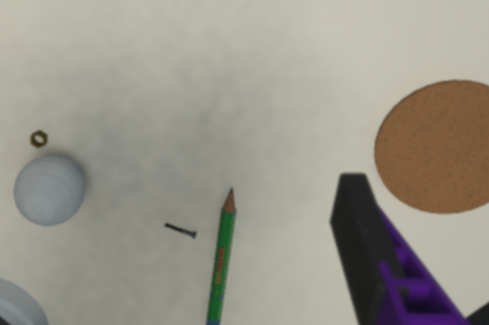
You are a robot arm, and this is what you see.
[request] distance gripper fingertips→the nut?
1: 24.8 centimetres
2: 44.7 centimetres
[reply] 1
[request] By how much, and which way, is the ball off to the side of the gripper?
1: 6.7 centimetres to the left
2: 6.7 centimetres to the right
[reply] 1
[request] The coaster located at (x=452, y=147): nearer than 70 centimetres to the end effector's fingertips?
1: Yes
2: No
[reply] 1
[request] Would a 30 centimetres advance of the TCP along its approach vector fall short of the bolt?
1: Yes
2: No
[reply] 2
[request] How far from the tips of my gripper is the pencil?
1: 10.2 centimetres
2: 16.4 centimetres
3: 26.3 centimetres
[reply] 3
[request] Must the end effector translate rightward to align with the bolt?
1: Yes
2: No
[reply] 1
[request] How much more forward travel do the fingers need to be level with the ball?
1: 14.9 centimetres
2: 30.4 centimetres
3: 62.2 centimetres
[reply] 1
